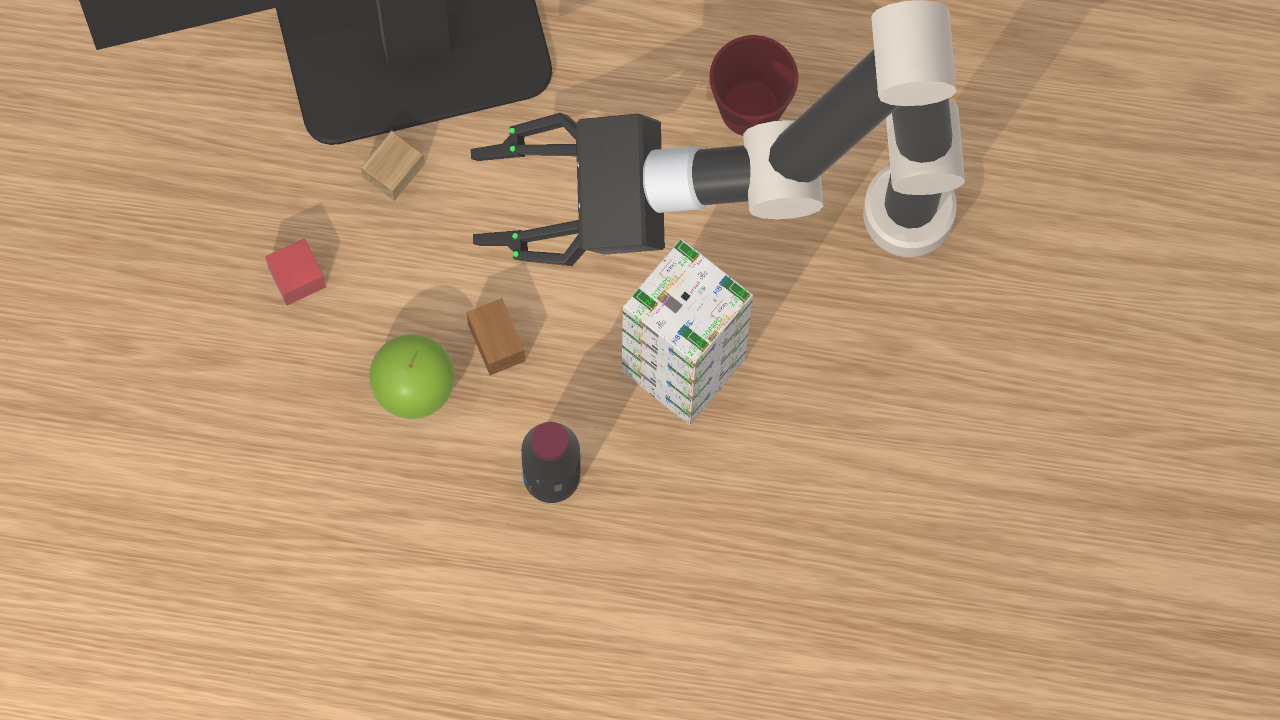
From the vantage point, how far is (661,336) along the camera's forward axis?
11.218 feet

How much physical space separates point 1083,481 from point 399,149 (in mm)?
647

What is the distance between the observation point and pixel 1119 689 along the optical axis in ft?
11.69

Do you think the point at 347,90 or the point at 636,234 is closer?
the point at 636,234

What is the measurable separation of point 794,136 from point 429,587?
52.0cm

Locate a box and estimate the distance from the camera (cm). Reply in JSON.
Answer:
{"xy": [685, 331], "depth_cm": 342.0}

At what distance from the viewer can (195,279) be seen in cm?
364.4

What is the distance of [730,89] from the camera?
3.69 metres

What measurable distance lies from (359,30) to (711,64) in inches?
12.45

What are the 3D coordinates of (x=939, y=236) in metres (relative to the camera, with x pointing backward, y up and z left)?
(-3.627, 0.105, -0.255)

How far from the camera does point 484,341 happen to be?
3593 millimetres

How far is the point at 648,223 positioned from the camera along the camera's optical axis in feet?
11.33

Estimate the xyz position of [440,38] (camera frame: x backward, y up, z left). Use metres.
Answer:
(-3.645, 0.275, 0.171)

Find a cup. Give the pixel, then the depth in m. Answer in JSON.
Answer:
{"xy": [752, 81], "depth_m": 3.690}

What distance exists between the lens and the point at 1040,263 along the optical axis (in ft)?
11.99

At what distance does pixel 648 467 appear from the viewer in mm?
3606

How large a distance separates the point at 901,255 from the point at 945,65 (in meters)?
0.45

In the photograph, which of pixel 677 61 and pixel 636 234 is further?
pixel 677 61
